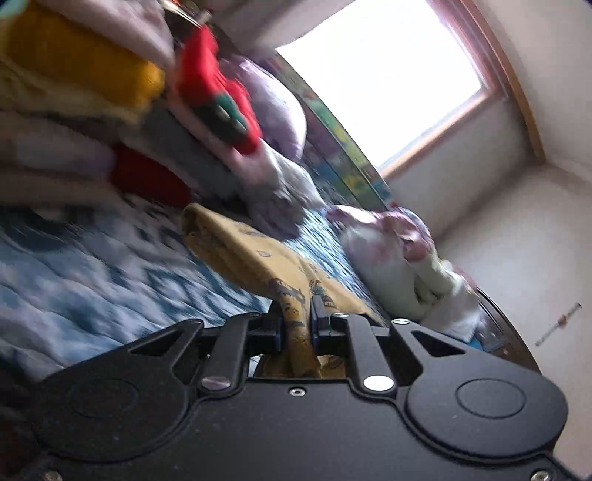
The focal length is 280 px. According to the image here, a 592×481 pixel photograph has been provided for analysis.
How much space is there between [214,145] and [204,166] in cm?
3.6

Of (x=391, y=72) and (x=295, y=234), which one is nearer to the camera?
(x=295, y=234)

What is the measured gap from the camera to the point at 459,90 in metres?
1.70

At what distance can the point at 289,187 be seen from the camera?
1.941ft

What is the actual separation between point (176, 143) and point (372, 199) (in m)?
1.84

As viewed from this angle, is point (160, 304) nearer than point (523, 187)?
Yes

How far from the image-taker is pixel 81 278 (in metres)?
0.22

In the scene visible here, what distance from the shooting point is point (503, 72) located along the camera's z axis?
1.43 meters

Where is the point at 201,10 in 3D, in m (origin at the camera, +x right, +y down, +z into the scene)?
(-0.571, -1.357, 1.146)

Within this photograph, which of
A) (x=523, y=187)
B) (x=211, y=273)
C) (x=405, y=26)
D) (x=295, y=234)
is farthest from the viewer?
(x=523, y=187)

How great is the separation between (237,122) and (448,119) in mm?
2074

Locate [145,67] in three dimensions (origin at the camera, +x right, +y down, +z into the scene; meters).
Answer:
(-0.137, -0.155, 0.186)

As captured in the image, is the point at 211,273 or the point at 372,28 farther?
the point at 372,28

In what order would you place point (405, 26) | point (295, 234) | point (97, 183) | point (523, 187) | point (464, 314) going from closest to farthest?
1. point (97, 183)
2. point (295, 234)
3. point (464, 314)
4. point (405, 26)
5. point (523, 187)

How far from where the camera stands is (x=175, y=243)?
0.39 m

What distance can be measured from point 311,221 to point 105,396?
1166mm

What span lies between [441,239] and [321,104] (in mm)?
1476

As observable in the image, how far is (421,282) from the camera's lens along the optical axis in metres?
1.19

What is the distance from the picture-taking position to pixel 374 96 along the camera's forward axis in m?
1.74

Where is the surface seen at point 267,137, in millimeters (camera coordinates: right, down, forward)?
(-148, -500, 1293)

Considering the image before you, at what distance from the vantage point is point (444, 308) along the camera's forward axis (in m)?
1.22

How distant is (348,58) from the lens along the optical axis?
5.245 ft

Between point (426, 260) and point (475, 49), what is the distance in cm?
181.6
